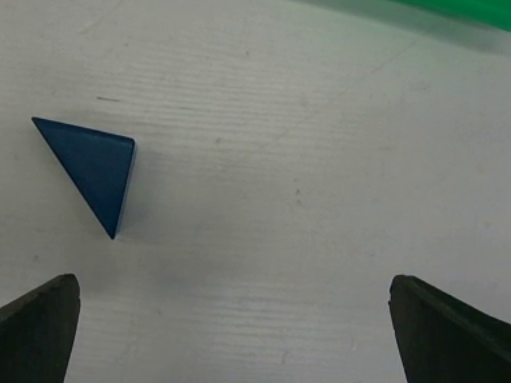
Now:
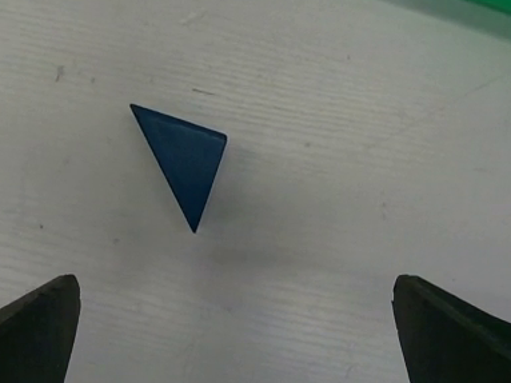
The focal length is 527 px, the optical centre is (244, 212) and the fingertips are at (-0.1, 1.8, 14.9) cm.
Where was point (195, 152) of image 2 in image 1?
[104, 160]
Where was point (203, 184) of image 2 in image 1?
[116, 191]
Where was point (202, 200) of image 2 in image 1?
[116, 207]
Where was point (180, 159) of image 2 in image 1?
[90, 168]
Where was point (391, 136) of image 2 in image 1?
[297, 125]
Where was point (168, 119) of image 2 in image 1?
[74, 129]
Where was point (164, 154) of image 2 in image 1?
[73, 164]
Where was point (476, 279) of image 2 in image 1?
[394, 253]
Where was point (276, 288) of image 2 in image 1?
[204, 285]
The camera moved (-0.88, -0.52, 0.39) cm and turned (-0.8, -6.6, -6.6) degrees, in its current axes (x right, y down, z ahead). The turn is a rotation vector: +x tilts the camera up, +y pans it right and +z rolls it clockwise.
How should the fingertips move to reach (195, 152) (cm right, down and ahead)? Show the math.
Match in image 1: (104, 160)
Lens distortion: small
Corrected for the turn = (104, 160) rotated by (0.8, 6.6, 6.6) degrees = (174, 142)
Parallax in x = 174 - 195 = -21 px
Pixels from centre = 174 - 244 = -70 px
Depth = (focal length * move right - pixels from centre * move ahead) / parallax = (527 * (-0.88) - (-70) * 0.39) / (-21) = (-463.76 - (-27.3)) / (-21) = -436.46 / (-21) = 20.8 cm
Right of the camera = (x - centre x) * depth / focal length = (195 - 244) * 20.8 / 527 = -1.9 cm
Down from the camera = (y - centre y) * depth / focal length = (152 - 212) * 20.8 / 527 = -2.4 cm
Offset = (right, down, depth) - fingertips = (-1.9, -2.4, 20.8) - (-0.1, 1.8, 14.9) = (-1.8, -4.2, 5.9) cm
Would the fingertips close on that exact spot? no
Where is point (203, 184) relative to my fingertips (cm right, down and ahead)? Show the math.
Match in image 1: (116, 191)
Lens distortion: small
Corrected for the turn = (116, 191) rotated by (0.8, 6.6, 6.6) degrees = (182, 173)
Parallax in x = 182 - 203 = -21 px
Pixels from centre = 182 - 244 = -62 px
Depth = (focal length * move right - pixels from centre * move ahead) / parallax = (527 * (-0.88) - (-62) * 0.39) / (-21) = (-463.76 - (-24.18)) / (-21) = -439.58 / (-21) = 20.9 cm
Right of the camera = (x - centre x) * depth / focal length = (203 - 244) * 20.9 / 527 = -1.6 cm
Down from the camera = (y - centre y) * depth / focal length = (184 - 212) * 20.9 / 527 = -1.1 cm
Offset = (right, down, depth) - fingertips = (-1.6, -1.1, 20.9) - (-0.1, 1.8, 14.9) = (-1.5, -2.9, 6.0) cm
Would the fingertips close on that exact spot? no
